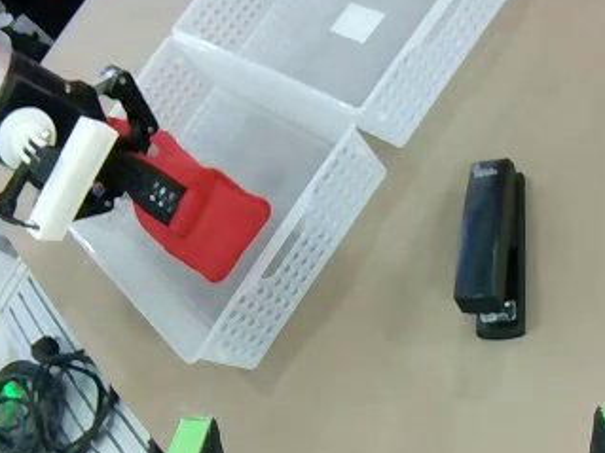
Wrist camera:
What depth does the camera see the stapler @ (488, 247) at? ~42.2 centimetres
